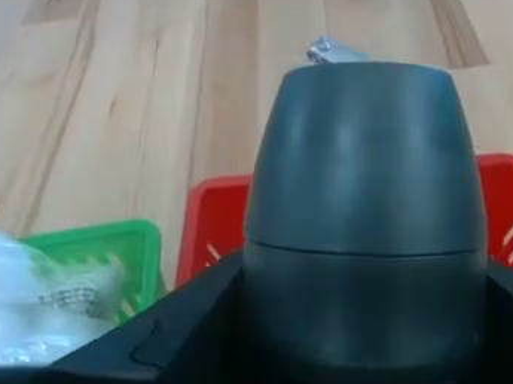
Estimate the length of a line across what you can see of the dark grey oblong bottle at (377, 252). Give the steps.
Actual size ~ 4.3 cm
Endpoints: (243, 252), (485, 252)
Size in pixels = 485 - 243 = 242 px
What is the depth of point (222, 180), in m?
0.167
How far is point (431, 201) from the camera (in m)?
0.080
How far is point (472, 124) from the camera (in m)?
0.245
